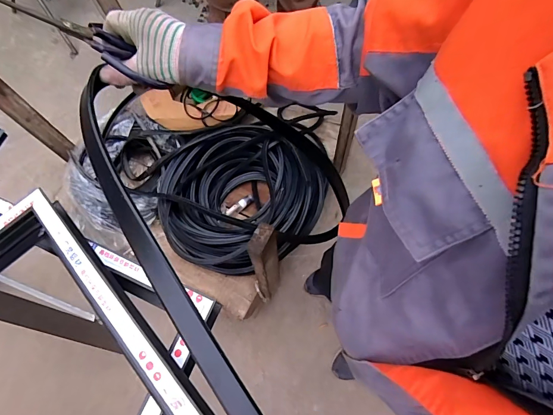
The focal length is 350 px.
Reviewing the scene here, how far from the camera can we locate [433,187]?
9.86 inches

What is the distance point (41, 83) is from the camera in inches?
77.74

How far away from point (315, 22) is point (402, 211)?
0.253 m

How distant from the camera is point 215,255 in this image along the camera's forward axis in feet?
3.710

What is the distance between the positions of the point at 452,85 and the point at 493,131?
0.042 m

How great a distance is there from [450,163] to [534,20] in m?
0.085

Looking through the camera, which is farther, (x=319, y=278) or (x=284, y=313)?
(x=284, y=313)

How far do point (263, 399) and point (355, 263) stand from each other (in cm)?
100.5

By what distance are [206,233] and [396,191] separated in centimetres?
93.0

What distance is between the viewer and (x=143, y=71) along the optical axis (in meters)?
0.390

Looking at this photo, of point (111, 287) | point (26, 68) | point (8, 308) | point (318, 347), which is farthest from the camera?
point (26, 68)

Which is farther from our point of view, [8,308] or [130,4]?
[130,4]

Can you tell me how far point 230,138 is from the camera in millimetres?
1334

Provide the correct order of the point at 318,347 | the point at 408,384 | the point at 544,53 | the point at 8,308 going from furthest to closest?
the point at 318,347, the point at 8,308, the point at 408,384, the point at 544,53

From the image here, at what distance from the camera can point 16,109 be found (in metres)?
1.105

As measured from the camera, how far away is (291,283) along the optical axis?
1439 millimetres

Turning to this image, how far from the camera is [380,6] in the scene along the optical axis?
1.126 feet

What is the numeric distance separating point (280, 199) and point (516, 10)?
1019 mm

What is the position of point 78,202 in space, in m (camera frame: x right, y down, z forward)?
(-0.725, -0.017, 1.220)

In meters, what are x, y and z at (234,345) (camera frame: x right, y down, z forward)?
(-0.156, 0.500, 1.273)

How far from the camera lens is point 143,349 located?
54.5 cm

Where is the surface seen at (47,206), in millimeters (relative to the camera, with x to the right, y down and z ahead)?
(-454, -2, 658)

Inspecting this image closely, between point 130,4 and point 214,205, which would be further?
point 130,4
